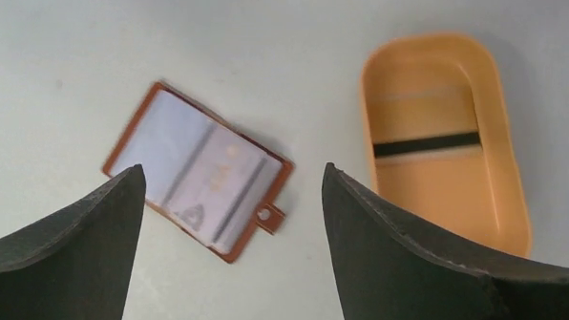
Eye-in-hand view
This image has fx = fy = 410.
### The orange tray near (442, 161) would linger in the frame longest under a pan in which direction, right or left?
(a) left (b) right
(b) right

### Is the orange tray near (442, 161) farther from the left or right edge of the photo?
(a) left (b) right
(a) left

